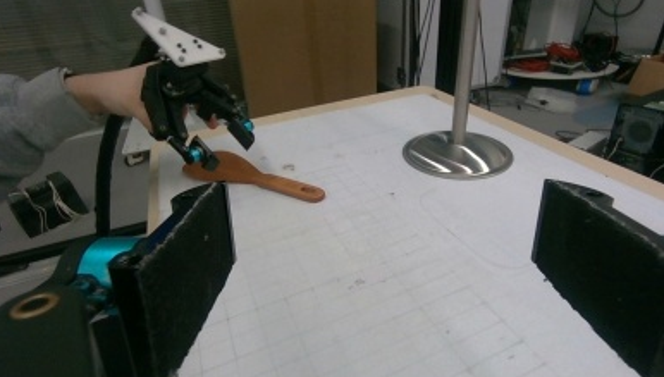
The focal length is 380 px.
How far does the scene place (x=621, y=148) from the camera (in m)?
1.495

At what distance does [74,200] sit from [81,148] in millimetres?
830

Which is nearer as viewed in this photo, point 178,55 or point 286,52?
point 178,55

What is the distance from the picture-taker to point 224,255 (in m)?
0.093

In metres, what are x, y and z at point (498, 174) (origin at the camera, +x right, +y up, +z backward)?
(0.206, 0.017, -0.456)

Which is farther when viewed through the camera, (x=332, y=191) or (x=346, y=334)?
(x=332, y=191)

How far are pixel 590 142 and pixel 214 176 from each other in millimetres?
1778

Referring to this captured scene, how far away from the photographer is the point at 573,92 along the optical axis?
2720 mm

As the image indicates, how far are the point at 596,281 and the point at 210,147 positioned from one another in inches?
23.04

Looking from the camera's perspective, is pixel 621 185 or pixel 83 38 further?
pixel 83 38

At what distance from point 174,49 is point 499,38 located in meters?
2.699

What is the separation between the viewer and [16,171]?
413 millimetres

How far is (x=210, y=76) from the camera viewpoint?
45.1 centimetres

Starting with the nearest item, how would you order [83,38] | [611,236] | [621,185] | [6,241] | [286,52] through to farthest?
[611,236] < [621,185] < [6,241] < [286,52] < [83,38]

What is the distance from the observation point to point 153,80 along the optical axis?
1.321ft

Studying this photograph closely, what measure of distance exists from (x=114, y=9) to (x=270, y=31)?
1.273 m

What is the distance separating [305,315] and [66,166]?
2.335m

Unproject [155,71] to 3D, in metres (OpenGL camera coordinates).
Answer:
(-0.188, 0.125, -0.403)

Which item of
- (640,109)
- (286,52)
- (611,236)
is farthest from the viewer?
(286,52)

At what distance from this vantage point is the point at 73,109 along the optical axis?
41.0cm

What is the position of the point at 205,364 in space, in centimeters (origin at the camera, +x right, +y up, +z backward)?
(-8.9, -12.4, -26.7)

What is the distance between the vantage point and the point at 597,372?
236 mm

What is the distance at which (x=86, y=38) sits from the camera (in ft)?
8.025
